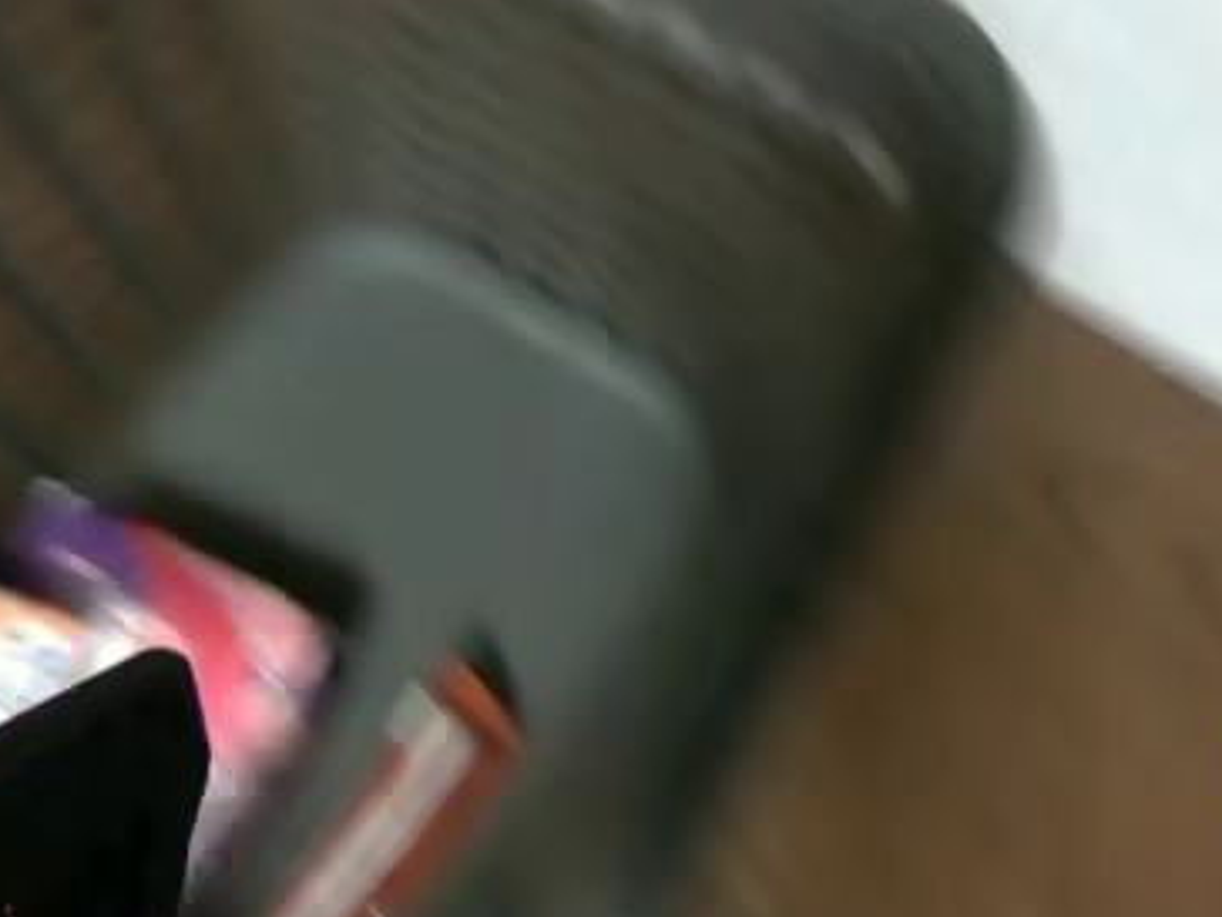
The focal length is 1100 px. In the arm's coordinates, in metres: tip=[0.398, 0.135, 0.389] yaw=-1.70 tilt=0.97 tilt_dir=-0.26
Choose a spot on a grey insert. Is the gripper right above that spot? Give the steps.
Grey insert: at (431, 445)
Where the gripper would land: (538, 875)
Gap right in the picture ≈ -0.062 m
Gap up in the picture ≈ 0.171 m
Picture right, in the arm's axes = (cos(yaw), sin(yaw)) = (cos(-1.70), sin(-1.70)) = (-0.129, -0.992)
Picture up, in the arm's axes = (-sin(yaw), cos(yaw)) = (0.992, -0.129)
Move = gap right · picture right + gap up · picture up = -0.062 · (-0.129, -0.992) + 0.171 · (0.992, -0.129) = (0.178, 0.039) m
Target = tip + move = (0.398, 0.135) + (0.178, 0.039) = (0.576, 0.174) m
Distance to move = √(0.178² + 0.039²) = 0.182 m
Lined up (within 0.02 m)? 0.182 ≥ 0.02, so no
